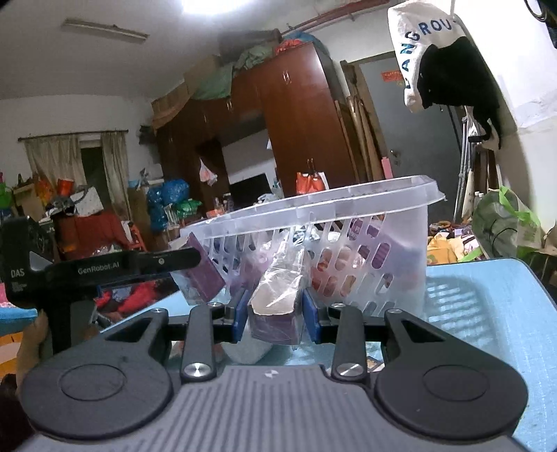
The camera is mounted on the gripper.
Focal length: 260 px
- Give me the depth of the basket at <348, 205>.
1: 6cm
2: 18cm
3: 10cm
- 2
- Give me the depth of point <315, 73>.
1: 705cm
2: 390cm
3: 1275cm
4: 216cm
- 4
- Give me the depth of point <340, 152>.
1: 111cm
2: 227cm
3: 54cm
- 2
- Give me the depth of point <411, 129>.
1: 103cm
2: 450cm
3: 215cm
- 3
